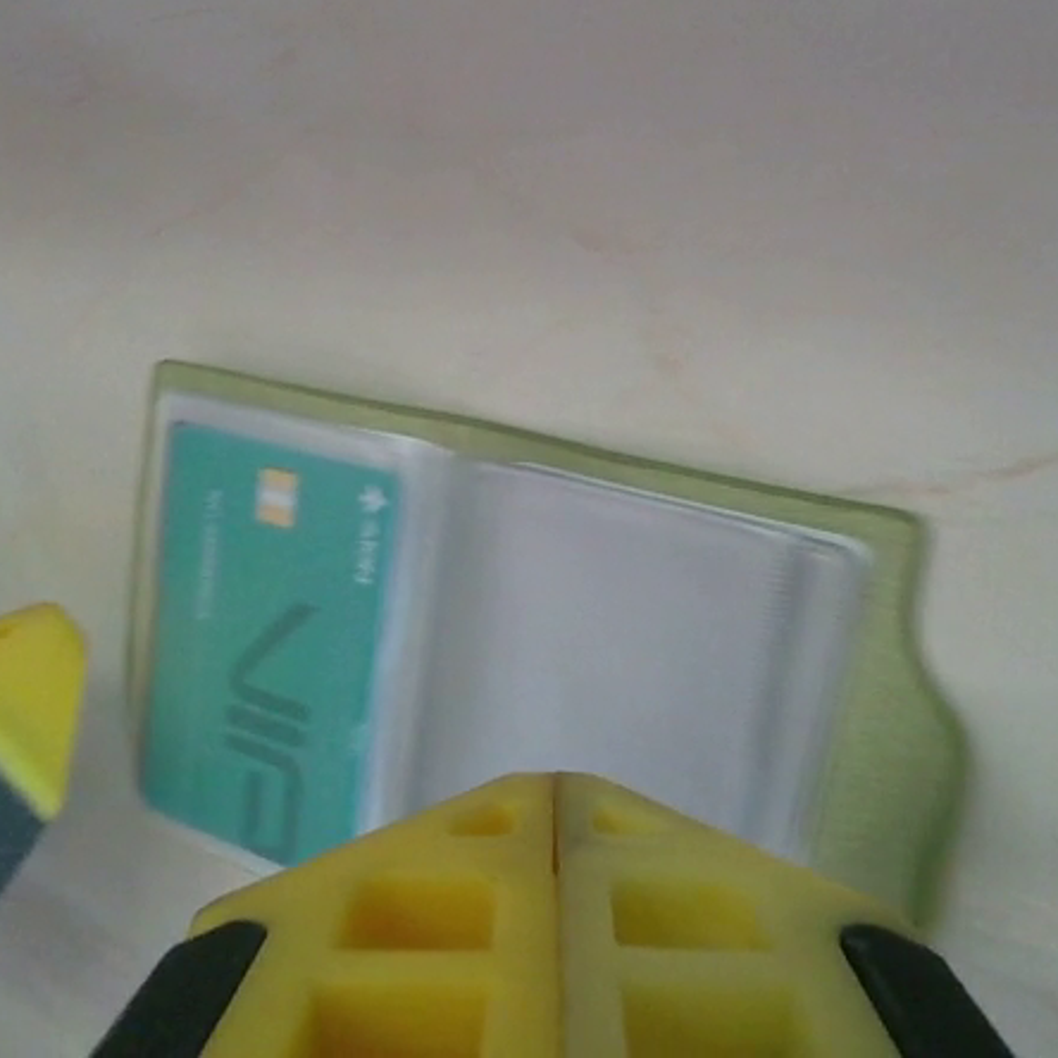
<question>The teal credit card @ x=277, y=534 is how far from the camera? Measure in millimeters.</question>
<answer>183</answer>
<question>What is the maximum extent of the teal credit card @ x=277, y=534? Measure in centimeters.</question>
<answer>8.5</answer>
